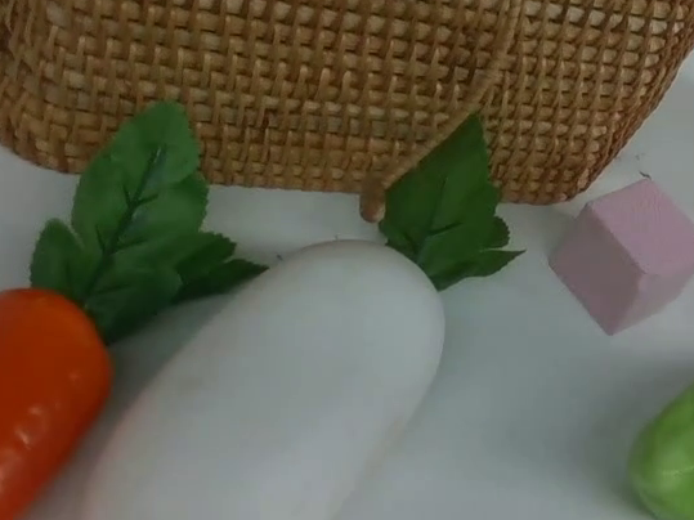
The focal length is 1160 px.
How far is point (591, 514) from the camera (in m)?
0.35
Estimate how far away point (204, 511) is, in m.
0.26
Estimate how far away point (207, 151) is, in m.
0.37
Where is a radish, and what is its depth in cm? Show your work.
Position in the image: (271, 412)
Edges: (166, 365), (341, 506)
Span in pixels = sqrt((341 - 166)^2 + (506 - 365)^2) = 225 px
Physical span: about 5.5 cm
Distance = focal length * physical span / span in pixels = 1160 * 5.5 / 225 = 28.4 cm
